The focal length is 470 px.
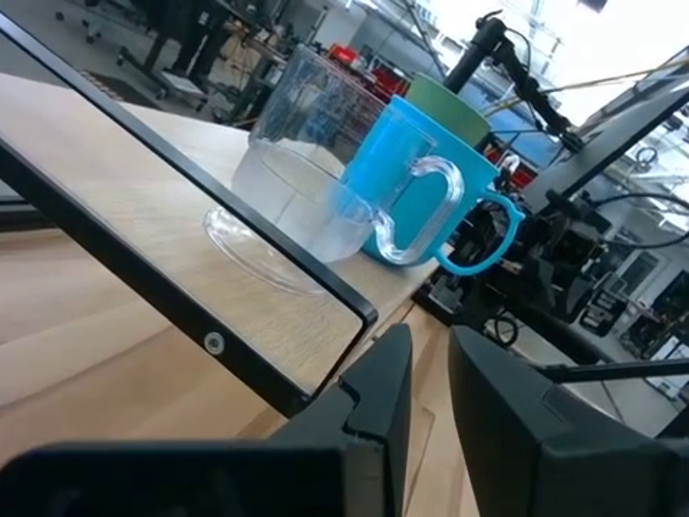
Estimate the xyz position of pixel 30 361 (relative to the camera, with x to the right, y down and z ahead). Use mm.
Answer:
(-172, 57, 270)

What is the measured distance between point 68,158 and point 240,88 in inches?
195.52

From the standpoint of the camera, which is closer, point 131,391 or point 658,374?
point 131,391

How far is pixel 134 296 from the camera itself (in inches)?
14.19

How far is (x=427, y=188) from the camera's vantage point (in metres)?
0.283

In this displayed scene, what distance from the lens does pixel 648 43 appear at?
369.3 cm

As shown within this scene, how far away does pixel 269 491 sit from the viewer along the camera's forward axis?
1.43 inches

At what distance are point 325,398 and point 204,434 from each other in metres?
0.249

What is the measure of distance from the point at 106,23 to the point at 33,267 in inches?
200.22

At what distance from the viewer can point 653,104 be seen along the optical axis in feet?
3.101

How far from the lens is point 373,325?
0.135 m

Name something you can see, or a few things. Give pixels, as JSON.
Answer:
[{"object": "blue mug", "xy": [406, 187]}, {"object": "glass cup", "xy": [297, 158]}]

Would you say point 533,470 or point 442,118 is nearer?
point 533,470

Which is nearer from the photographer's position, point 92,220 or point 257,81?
point 92,220

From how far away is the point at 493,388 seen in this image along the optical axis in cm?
7.1

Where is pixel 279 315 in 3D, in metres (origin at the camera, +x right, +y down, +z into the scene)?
(-0.023, 0.020, 0.170)

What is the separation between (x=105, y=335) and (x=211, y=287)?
0.191 meters

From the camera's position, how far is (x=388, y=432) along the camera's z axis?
2.36 inches
